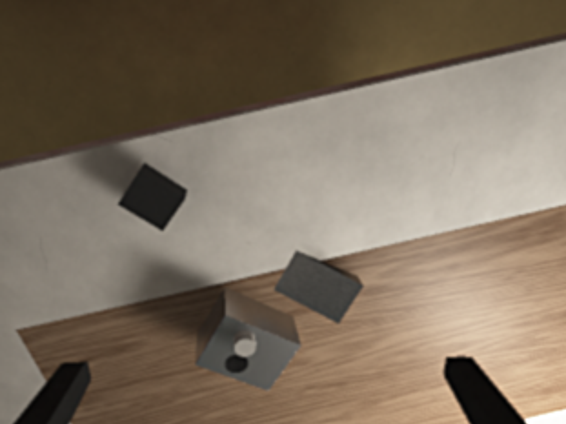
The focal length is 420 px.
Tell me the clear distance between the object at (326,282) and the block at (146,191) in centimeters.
11 cm.
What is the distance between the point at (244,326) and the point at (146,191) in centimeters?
13 cm.
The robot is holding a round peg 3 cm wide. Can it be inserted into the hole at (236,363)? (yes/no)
No.
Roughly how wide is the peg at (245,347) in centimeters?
2 cm.
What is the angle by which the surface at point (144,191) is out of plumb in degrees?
90°.
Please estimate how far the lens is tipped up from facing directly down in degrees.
22°.
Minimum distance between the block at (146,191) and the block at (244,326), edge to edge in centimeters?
8 cm.
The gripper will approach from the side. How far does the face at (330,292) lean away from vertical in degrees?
75°.
